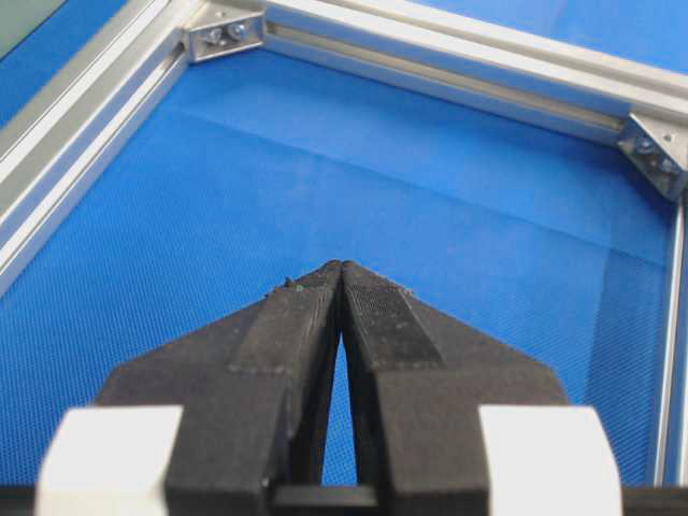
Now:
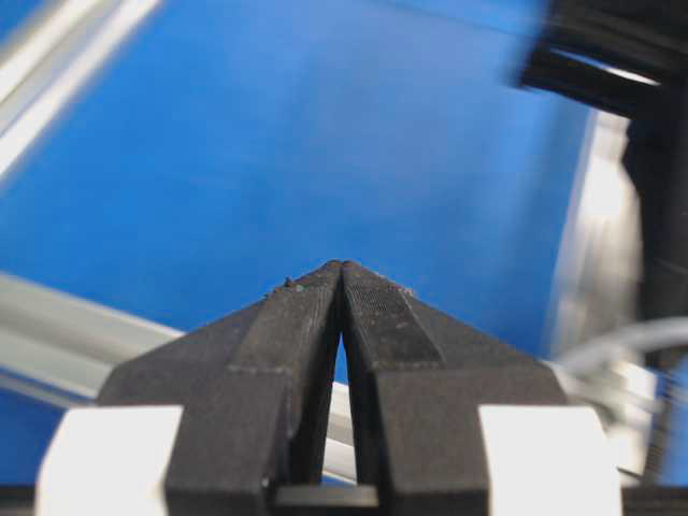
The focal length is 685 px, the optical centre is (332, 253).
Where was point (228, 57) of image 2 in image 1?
[182, 258]
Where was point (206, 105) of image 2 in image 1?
[146, 339]
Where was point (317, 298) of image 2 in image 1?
on the gripper
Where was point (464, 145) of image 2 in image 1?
hidden
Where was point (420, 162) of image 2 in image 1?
hidden
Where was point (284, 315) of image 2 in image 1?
on the gripper
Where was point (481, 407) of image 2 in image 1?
on the gripper
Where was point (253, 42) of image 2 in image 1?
[216, 235]
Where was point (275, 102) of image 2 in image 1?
hidden
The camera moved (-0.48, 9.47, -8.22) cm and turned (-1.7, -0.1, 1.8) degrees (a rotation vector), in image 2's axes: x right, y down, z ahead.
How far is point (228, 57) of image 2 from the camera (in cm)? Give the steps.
Match in image 1: (182, 258)
Lens distortion: small
Corrected for the turn = (182, 258) rotated by (1.7, 0.1, -1.8) degrees = (183, 242)
Parallax in y = 242 - 57 = 185 px
Pixels from centre = 242 - 253 = -11 px
Depth = (focal length · move down - pixels from centre · move ahead) / parallax = (685 · 9.47 - (-11) · (-8.22)) / 185 = (6486.95 - 90.42) / 185 = 6396.53 / 185 = 34.6 cm
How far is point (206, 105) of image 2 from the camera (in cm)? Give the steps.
Match in image 1: (146, 339)
Lens distortion: small
Corrected for the turn = (146, 339) rotated by (1.7, 0.1, -1.8) degrees = (150, 324)
Parallax in y = 324 - 105 = 219 px
Pixels from centre = 324 - 253 = 71 px
Depth = (focal length · move down - pixels from centre · move ahead) / parallax = (685 · 9.47 - 71 · (-8.22)) / 219 = (6486.95 - (-583.62)) / 219 = 7070.57 / 219 = 32.3 cm
